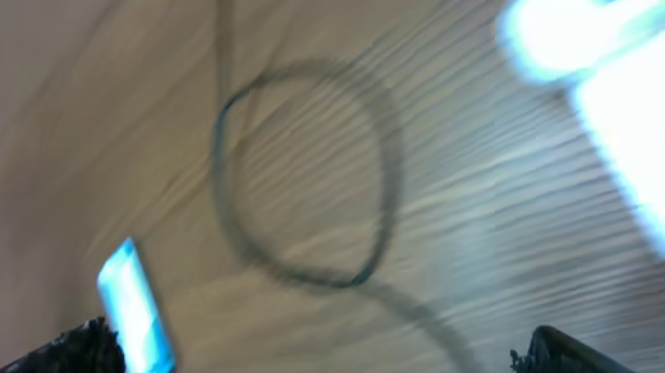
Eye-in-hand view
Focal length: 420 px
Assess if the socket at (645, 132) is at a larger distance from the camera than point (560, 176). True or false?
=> False.
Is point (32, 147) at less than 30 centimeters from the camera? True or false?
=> False.
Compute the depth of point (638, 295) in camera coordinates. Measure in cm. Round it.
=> 22 centimeters.
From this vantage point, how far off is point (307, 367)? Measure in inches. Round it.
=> 13 inches.
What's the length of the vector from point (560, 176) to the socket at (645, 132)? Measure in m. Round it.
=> 0.05 meters.
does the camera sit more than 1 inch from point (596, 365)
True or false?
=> True.
